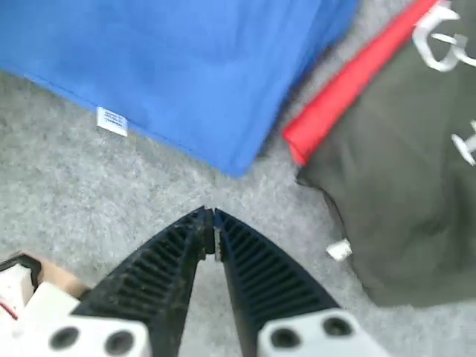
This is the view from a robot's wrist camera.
Operator: how wide the white label @ (112,120) is?
Robot: about 1.1 cm
Operator: How far into the scene is the blue shirt @ (186,66), counting from the camera?
Robot: about 19.4 cm
Operator: what length is the white label @ (112,120)
Robot: about 1.9 cm
